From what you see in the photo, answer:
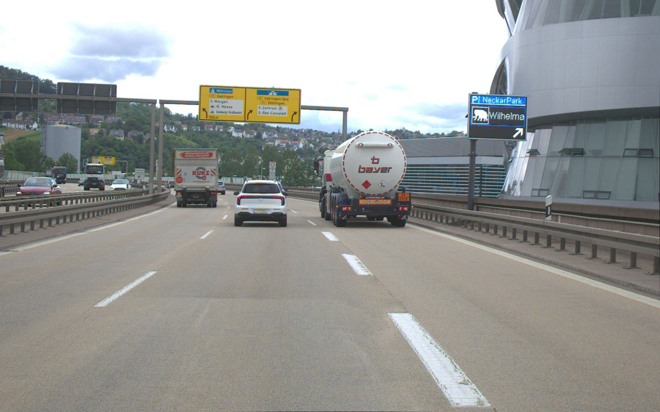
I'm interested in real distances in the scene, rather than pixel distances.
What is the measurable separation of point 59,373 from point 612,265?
1404 centimetres

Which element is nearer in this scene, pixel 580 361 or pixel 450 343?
pixel 580 361

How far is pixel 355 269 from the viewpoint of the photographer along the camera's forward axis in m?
21.0

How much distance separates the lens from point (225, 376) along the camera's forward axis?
9.30 metres

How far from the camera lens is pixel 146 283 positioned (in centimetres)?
1746

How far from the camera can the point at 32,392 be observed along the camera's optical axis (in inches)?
335

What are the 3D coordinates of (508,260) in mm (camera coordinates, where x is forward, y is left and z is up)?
(23585, -3610, -1171)

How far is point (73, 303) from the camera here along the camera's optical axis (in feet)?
48.0

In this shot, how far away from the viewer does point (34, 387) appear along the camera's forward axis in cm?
870

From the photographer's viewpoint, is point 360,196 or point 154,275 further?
point 360,196

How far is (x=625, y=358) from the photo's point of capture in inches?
410

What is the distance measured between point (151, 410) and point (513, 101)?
35.0 m

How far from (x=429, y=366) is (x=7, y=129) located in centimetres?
5299

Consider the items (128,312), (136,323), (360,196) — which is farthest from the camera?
(360,196)

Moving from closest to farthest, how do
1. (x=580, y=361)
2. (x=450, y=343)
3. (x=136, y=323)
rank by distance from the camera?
(x=580, y=361), (x=450, y=343), (x=136, y=323)

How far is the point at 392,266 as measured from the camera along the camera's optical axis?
21543 millimetres

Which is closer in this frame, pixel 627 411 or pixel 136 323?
pixel 627 411

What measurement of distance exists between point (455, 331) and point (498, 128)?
30.1 m

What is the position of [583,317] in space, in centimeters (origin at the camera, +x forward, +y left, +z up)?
(1367, -297, -134)

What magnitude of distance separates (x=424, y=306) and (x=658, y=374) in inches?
213

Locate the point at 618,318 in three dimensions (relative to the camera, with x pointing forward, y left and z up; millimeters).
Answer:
(13570, -3345, -1341)

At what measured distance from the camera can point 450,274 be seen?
20.0 meters

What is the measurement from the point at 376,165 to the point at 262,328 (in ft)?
91.7
